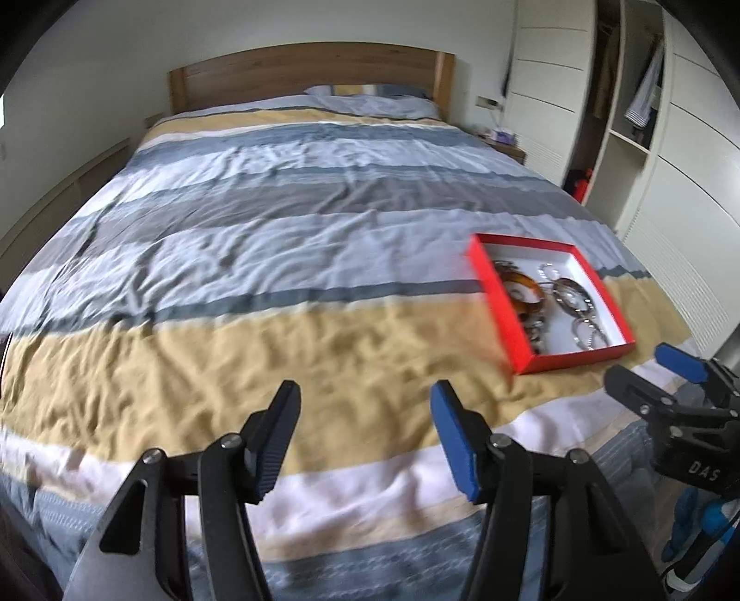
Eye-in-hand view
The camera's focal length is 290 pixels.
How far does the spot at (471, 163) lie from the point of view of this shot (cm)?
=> 72.7
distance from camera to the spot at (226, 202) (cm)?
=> 46.9
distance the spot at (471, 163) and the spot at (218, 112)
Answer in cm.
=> 129.8
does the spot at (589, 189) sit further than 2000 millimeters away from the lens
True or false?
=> False
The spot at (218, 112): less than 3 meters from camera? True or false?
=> True
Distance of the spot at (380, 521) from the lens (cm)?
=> 15.8
